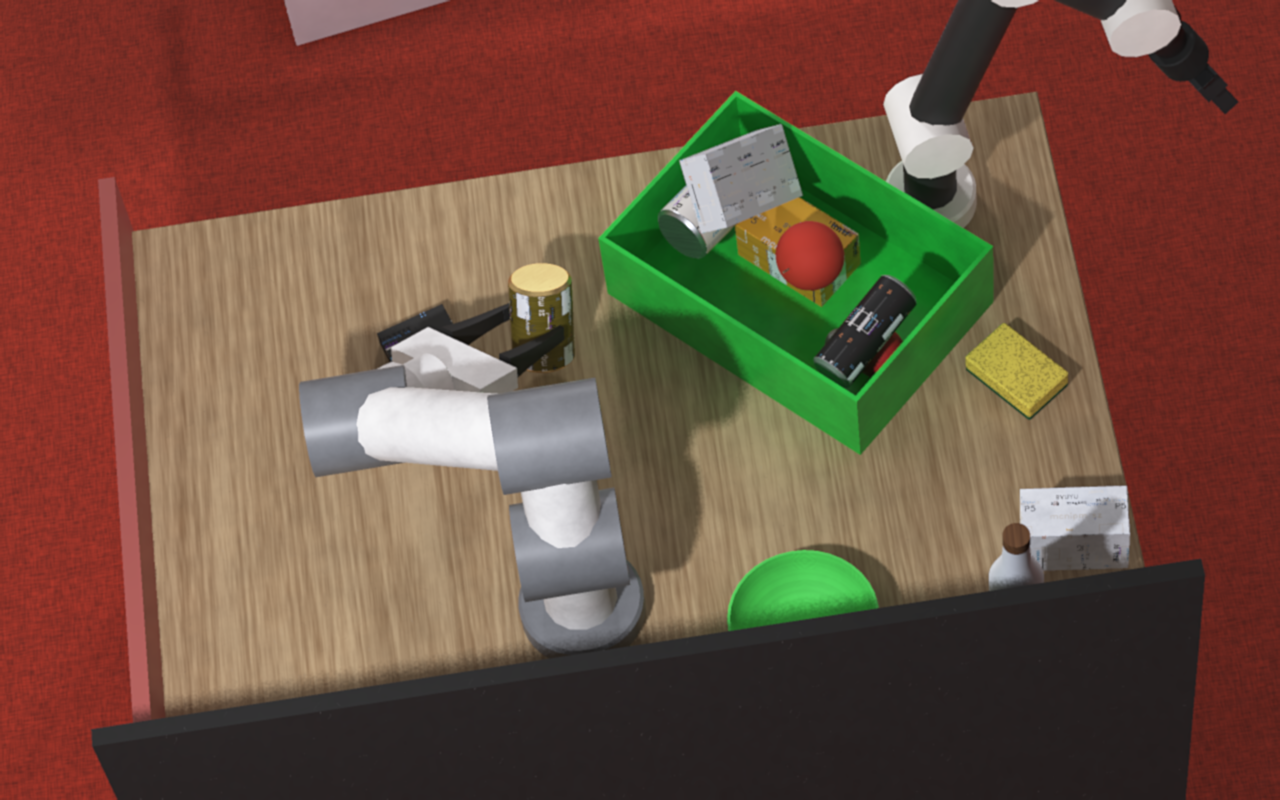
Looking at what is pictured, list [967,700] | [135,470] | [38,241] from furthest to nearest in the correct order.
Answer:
1. [38,241]
2. [135,470]
3. [967,700]

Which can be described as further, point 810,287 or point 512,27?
point 512,27

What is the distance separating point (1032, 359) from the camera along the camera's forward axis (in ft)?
14.532

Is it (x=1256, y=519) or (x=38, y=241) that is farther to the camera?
(x=38, y=241)

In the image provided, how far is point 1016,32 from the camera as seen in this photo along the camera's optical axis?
216.45 inches

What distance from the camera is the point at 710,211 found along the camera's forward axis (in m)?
4.376

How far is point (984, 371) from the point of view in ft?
14.524

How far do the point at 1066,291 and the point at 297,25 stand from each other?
150.5 centimetres

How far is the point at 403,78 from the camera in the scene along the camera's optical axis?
18.204 ft

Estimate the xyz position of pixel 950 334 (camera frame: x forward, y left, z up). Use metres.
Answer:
(4.447, -0.362, 0.076)

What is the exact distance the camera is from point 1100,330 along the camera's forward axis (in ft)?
17.142

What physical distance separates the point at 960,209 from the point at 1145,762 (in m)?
0.717

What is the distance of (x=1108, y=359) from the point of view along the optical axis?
204.72 inches

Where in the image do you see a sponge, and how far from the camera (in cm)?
[1016, 371], 442.3 cm

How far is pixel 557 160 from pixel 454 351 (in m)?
1.123

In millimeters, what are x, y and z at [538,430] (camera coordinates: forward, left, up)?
(4048, 108, -32)

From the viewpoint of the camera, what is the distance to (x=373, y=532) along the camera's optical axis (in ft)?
14.493

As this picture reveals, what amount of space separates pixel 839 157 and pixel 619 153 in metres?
0.996
